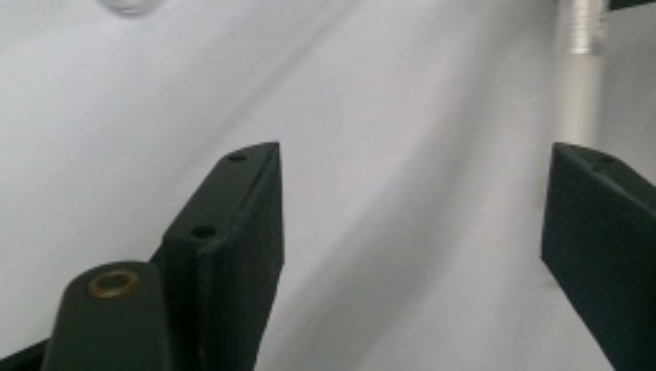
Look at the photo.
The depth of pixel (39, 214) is 14.7 centimeters.
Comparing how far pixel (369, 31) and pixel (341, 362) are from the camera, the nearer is pixel (341, 362).
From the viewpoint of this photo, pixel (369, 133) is 16.2 centimeters away.
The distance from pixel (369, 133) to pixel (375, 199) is 2.0 centimeters.
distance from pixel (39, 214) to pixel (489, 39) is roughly 14.1 centimeters
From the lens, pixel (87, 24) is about 16.5 centimeters away.
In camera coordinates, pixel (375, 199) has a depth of 15.6 centimeters.
